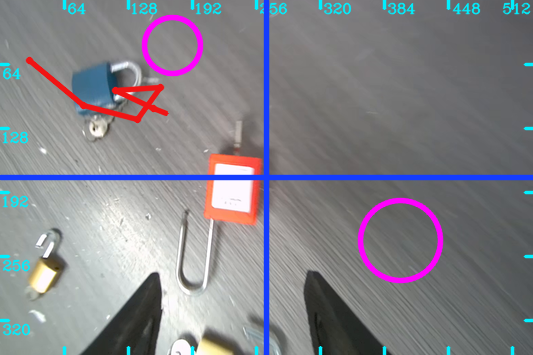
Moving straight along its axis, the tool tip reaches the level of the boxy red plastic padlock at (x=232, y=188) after 3.1 inches.
